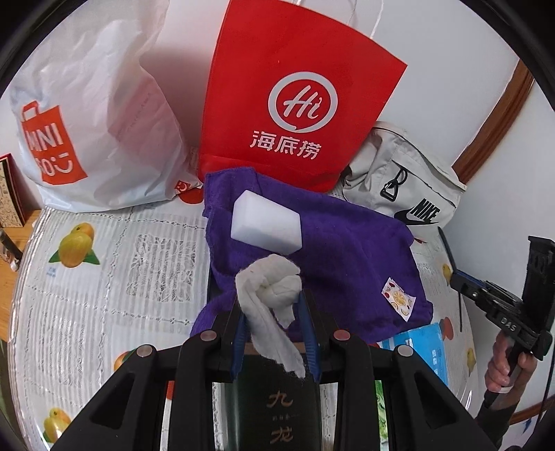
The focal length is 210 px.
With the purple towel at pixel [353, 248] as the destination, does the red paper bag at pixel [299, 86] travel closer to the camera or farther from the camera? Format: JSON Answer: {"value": "farther"}
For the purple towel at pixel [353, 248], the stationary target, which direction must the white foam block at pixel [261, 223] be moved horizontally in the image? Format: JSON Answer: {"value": "right"}
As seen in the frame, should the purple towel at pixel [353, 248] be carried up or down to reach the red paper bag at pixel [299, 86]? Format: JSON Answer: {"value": "up"}
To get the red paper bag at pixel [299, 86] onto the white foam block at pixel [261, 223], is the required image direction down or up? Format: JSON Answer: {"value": "down"}
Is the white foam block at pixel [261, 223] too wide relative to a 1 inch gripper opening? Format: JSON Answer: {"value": true}
